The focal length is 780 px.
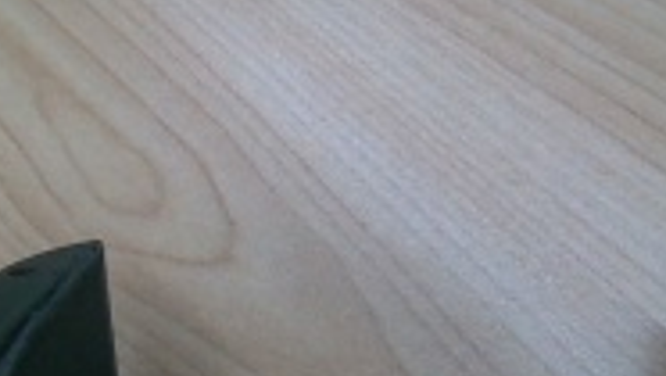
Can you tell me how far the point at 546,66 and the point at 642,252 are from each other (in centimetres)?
3.6

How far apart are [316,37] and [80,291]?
69 mm

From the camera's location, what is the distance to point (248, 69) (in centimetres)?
12.9

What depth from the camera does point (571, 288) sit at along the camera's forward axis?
0.353 ft

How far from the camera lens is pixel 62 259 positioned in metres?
0.082

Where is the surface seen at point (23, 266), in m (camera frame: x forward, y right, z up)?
(0.080, -0.032, -0.008)

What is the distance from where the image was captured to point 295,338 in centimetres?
10.5

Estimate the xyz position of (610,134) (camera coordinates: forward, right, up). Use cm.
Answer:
(12.1, 4.4, 0.8)

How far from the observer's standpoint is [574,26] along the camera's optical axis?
0.133m

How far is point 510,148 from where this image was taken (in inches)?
4.73

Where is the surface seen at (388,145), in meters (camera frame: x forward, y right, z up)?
(0.121, 0.009, 0.007)

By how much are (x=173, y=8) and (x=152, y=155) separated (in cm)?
3.0

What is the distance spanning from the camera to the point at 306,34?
0.133 meters

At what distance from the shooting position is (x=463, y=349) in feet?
0.339

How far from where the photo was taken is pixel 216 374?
10.3 centimetres

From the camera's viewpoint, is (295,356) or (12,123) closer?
(295,356)

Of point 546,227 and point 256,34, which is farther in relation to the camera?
point 256,34

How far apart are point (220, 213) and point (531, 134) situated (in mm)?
50
